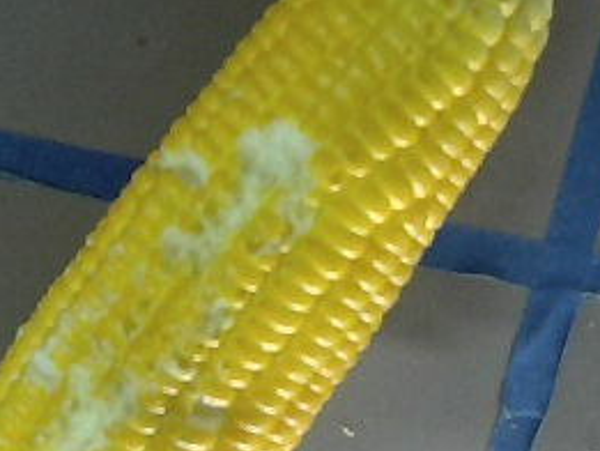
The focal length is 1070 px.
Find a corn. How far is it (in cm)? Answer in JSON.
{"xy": [164, 378], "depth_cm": 17.1}
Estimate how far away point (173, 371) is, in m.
0.17
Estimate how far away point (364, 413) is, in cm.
22.0
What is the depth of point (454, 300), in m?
0.21
